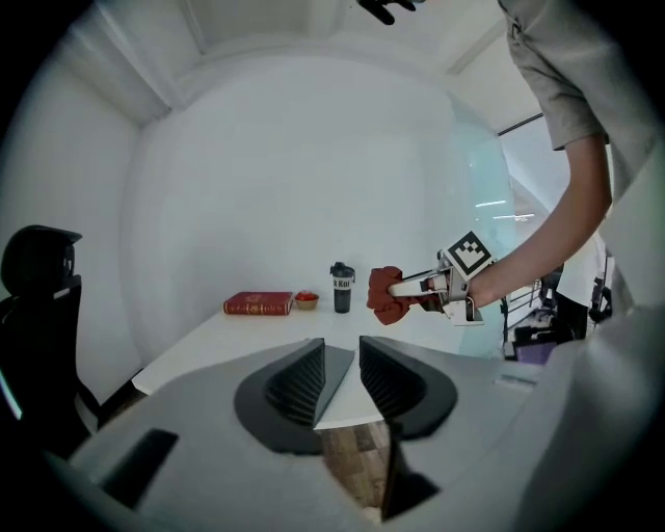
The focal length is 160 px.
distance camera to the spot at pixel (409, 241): 85.4 centimeters
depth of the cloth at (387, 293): 30.2 centimeters
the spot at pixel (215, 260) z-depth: 71.0 centimeters
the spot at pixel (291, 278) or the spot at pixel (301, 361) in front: the spot at pixel (301, 361)
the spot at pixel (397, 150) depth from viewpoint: 79.0 centimeters
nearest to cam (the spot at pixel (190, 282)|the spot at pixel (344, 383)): the spot at pixel (344, 383)
